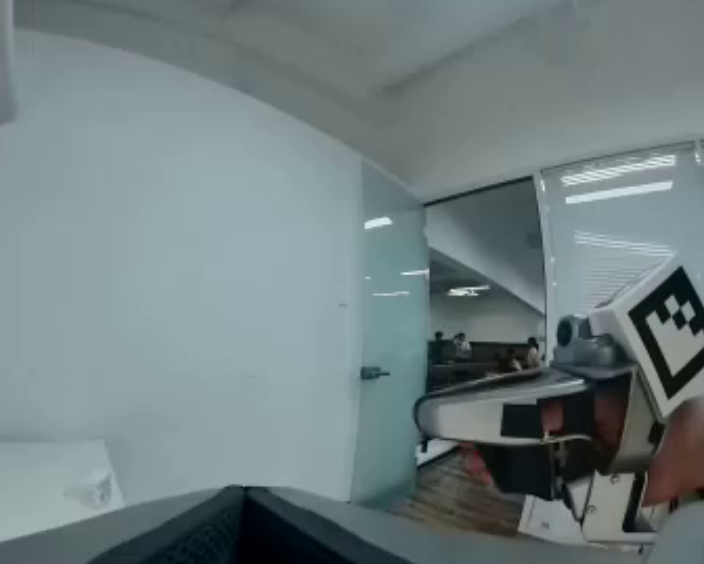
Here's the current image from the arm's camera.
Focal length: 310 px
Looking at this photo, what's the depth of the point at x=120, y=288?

Estimated at 92 centimetres.

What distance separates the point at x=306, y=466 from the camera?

152 centimetres from the camera.

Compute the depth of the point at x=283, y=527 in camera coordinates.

It's about 7 centimetres away.

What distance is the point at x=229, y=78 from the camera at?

159 centimetres, roughly.

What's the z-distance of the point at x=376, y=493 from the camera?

It's roughly 190 centimetres from the lens.

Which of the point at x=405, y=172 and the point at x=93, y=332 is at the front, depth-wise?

The closer one is the point at x=93, y=332.

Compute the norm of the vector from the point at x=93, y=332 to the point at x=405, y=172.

That's roughly 249 centimetres.

